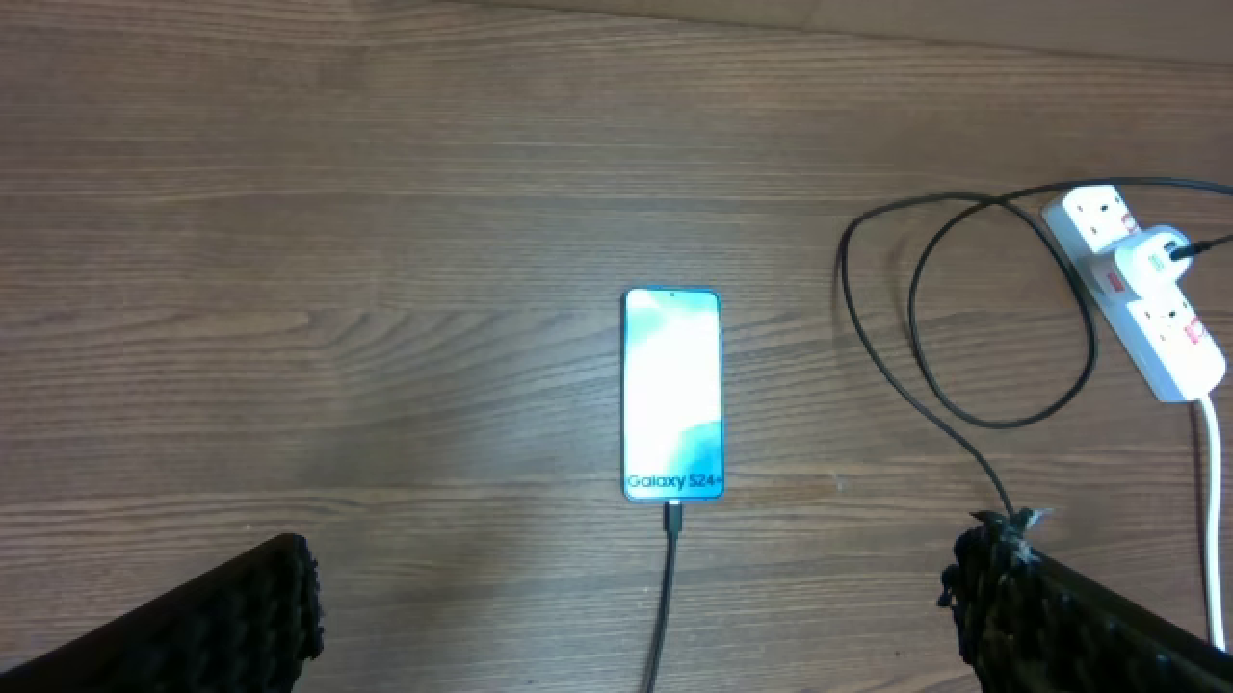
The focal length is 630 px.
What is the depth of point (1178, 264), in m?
0.505
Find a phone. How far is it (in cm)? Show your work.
Location: (675, 335)
Edges: (673, 289), (673, 499)
Size in the image = 499 - 289 = 210 px
True size ~ 15.7 cm
Distance from the camera = focal length * true size / size in the image = 630 * 15.7 / 210 = 47.1 cm
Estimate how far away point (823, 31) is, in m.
0.555
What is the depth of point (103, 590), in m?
0.393
